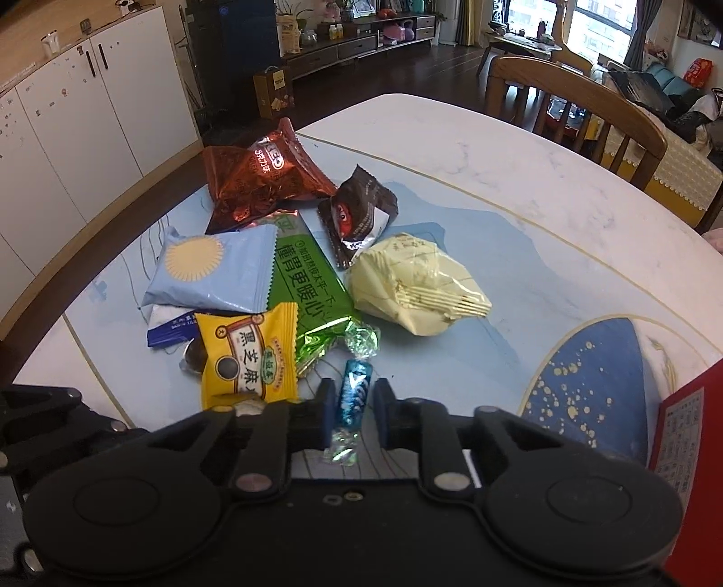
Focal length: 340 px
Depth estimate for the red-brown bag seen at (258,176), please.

0.215 meters

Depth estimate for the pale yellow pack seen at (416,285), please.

0.148 meters

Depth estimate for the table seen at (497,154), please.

0.300 meters

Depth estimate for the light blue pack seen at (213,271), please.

0.179 meters

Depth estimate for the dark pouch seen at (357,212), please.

0.201 meters

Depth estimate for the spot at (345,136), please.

0.318 meters

